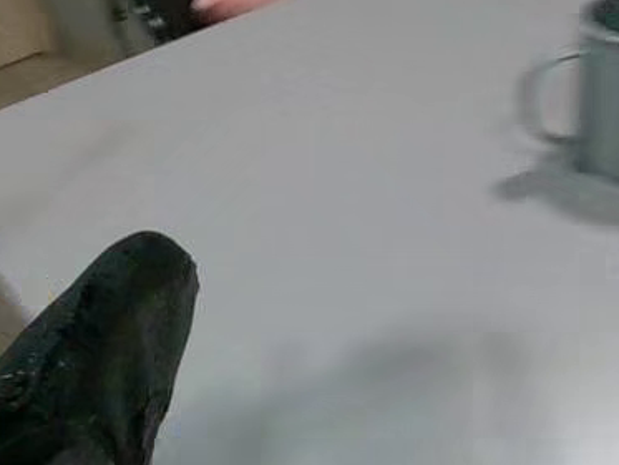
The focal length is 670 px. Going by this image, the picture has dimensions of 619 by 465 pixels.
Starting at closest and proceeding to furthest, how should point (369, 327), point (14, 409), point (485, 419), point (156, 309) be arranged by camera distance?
point (14, 409), point (156, 309), point (485, 419), point (369, 327)

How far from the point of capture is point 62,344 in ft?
0.232

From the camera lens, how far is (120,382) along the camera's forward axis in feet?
0.250

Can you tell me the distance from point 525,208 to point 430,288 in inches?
2.92

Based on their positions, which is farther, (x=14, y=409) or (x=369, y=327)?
(x=369, y=327)

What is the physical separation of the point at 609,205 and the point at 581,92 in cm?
6.0

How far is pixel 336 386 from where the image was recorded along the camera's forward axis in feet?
0.887

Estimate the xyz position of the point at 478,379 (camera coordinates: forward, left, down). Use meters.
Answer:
(0.261, -0.066, 0.057)

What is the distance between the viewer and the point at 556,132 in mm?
389

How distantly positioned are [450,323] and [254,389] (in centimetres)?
8.6

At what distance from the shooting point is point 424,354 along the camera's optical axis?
27.6 centimetres

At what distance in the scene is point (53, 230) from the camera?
39.8cm

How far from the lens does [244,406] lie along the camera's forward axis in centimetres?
27.0

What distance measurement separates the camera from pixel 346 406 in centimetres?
26.2

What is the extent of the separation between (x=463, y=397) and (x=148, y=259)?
0.626 feet

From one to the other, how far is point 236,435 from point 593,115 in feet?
0.761

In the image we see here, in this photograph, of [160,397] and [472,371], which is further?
[472,371]

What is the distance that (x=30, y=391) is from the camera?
6.5 centimetres

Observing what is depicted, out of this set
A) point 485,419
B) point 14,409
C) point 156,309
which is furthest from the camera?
point 485,419

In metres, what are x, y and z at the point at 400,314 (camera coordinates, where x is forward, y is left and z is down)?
(0.296, -0.040, 0.036)

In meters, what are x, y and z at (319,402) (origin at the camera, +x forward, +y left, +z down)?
(0.266, -0.004, 0.066)

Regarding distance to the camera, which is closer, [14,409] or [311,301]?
[14,409]
